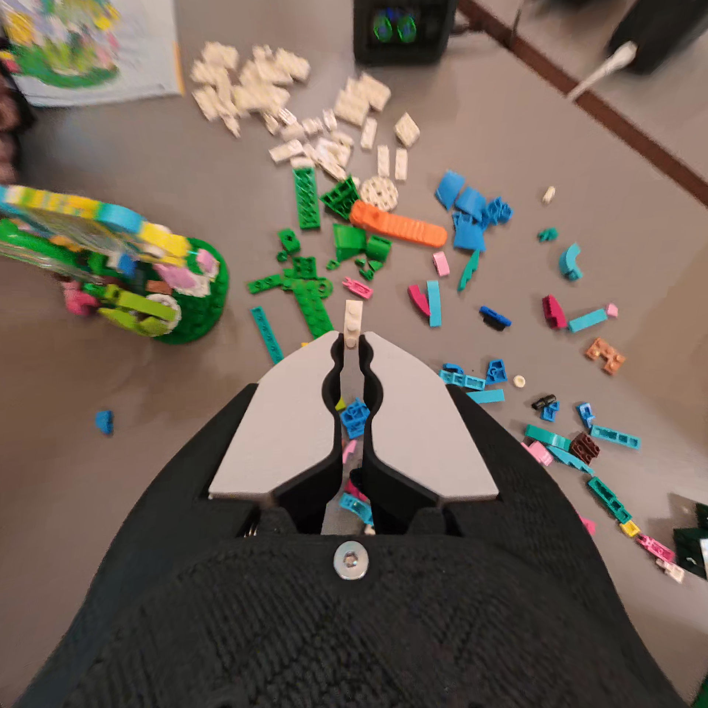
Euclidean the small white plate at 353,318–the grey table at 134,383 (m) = 0.170
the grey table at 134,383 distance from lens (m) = 0.207
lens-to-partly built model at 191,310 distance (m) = 0.207
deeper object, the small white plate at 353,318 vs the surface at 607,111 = surface at 607,111
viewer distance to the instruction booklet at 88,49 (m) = 0.240
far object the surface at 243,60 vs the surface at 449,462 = surface at 243,60
